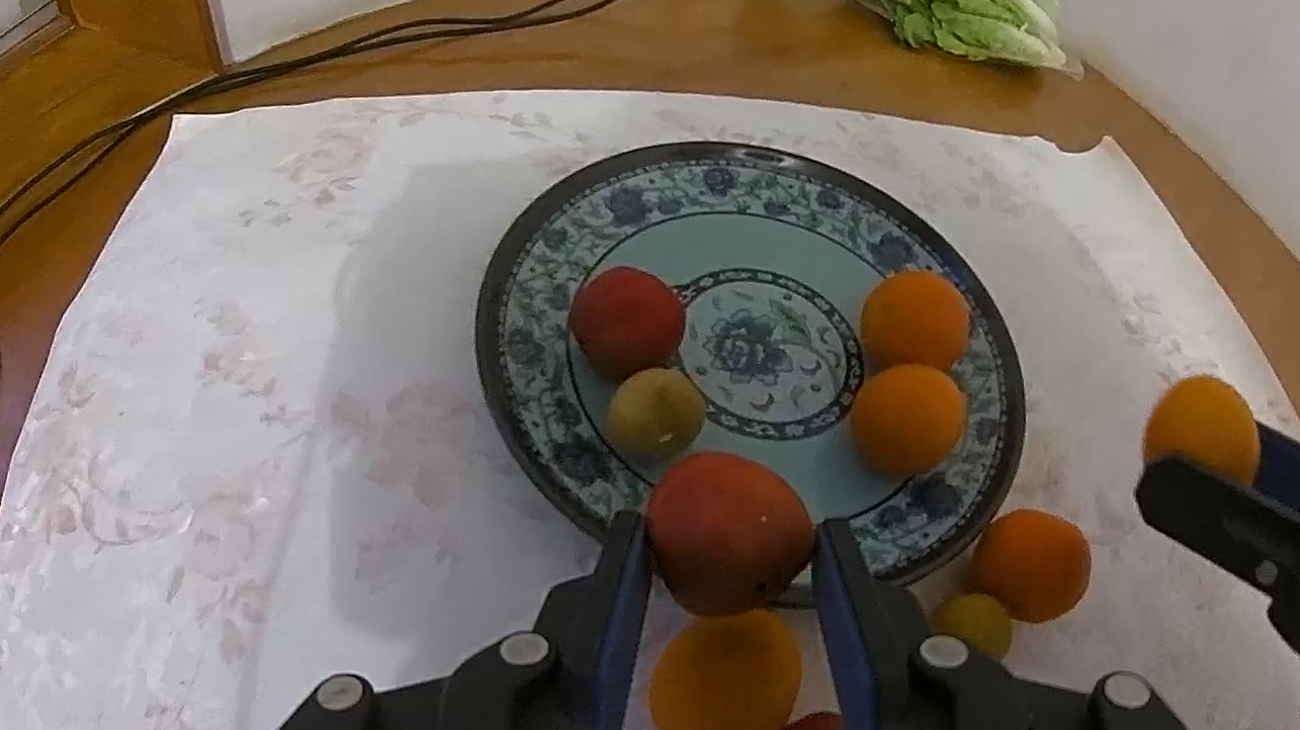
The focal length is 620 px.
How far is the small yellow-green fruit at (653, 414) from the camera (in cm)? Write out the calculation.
Real size ≈ 2.6 cm
Endpoints: (614, 447), (692, 383)
Size in the image = √((692 − 614)² + (447 − 383)²) = 101 px
Distance from the camera = focal length × real size / size in the image = 620 × 2.6 / 101 = 16.0 cm
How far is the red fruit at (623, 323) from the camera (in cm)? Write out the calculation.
Real size ≈ 3.0 cm
Endpoints: (581, 348), (676, 294)
Size in the image = √((676 − 581)² + (348 − 294)²) = 109 px
Distance from the camera = focal length × real size / size in the image = 620 × 3.0 / 109 = 17.1 cm
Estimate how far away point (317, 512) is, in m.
0.14
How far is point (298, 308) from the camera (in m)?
0.17
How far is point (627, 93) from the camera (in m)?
0.29
